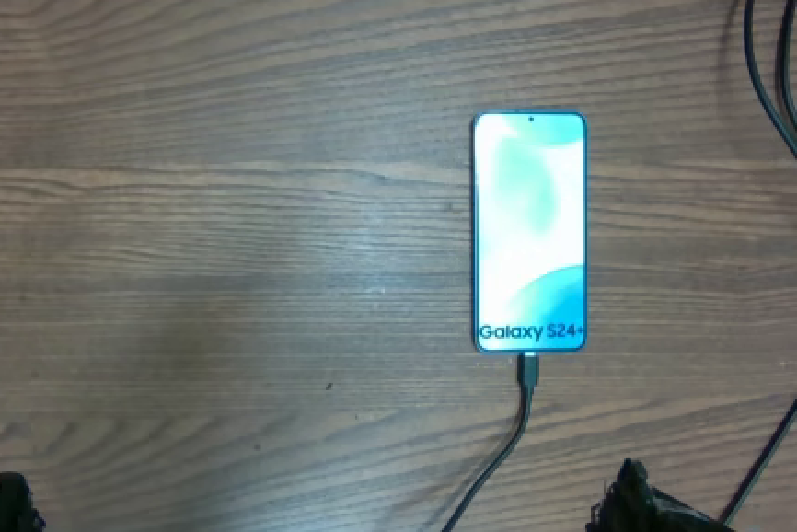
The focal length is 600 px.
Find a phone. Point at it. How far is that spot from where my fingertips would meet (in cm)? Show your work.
Where the fingertips would meet: at (321, 509), depth ≈ 9.5 cm
Phone: at (529, 140), depth ≈ 39.1 cm
Forward = object depth − fingertip depth = 39.1 − 9.5 = 29.6 cm
Right of the fingertips ≈ 13.3 cm
Down from the fingertips ≈ -13.6 cm
Distance = √(forward² + right² + down²) = √(29.6² + 13.3² + (-13.6)²) = 35.2 cm
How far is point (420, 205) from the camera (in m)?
0.396
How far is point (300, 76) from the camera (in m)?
0.387
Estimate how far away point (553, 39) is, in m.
0.398
